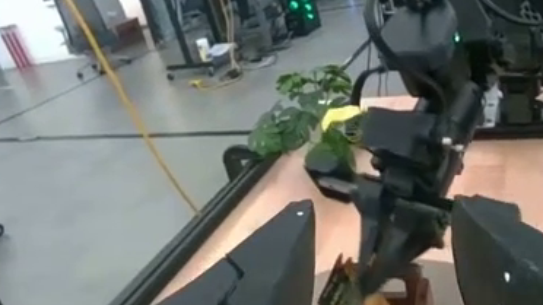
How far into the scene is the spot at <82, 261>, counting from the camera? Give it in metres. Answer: Approximately 2.199 metres
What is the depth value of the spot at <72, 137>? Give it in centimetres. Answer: Approximately 381.2 centimetres
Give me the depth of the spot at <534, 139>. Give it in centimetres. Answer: Approximately 59.1 centimetres
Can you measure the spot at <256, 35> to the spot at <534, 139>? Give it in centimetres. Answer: Approximately 428.4 centimetres
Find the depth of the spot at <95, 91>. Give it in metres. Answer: Approximately 4.981 metres
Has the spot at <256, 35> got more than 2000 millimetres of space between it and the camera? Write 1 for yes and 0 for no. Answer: 1
